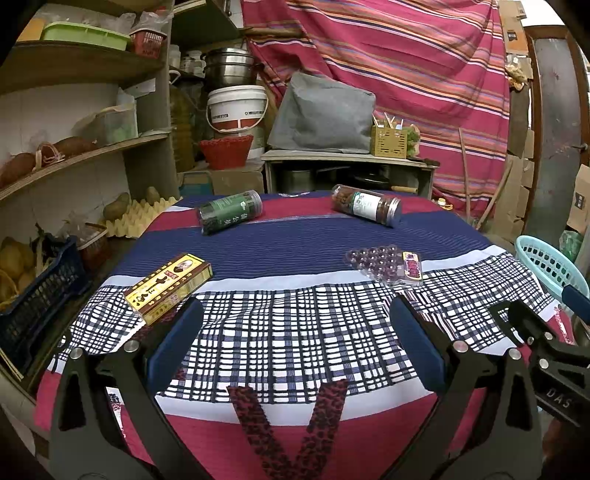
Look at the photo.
If I'm looking through this camera, how far away is the spot at column 339, row 376? A rough figure will do.
The spot at column 339, row 376 sits 166 mm from the camera.
Say which is nearer to the lens: the spot at column 301, row 90 or the spot at column 475, row 327.
The nearer to the camera, of the spot at column 301, row 90 and the spot at column 475, row 327, is the spot at column 475, row 327.
the depth at the spot at column 387, row 146? A rough figure will do.
The camera is separated from the spot at column 387, row 146 by 873 mm.
